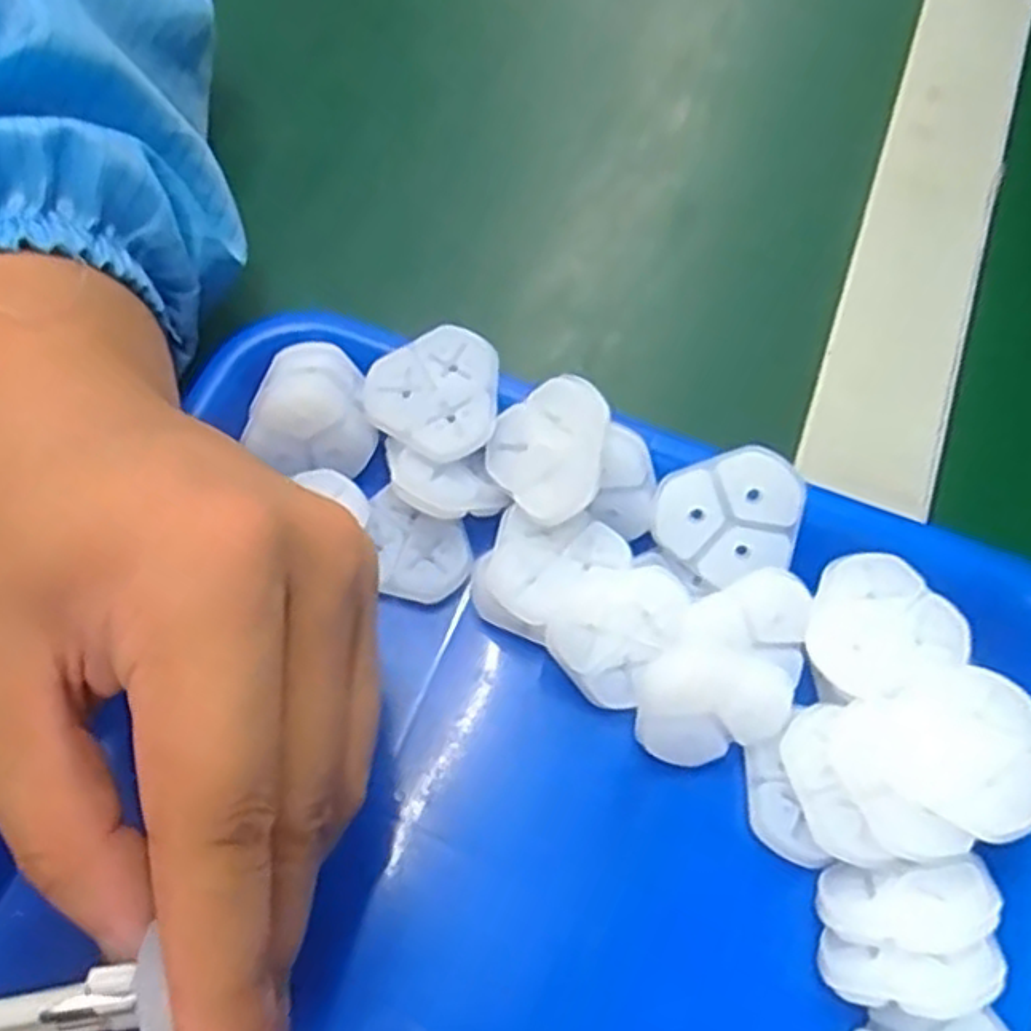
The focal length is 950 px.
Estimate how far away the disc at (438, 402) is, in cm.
26.1
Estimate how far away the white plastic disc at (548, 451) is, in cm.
25.0
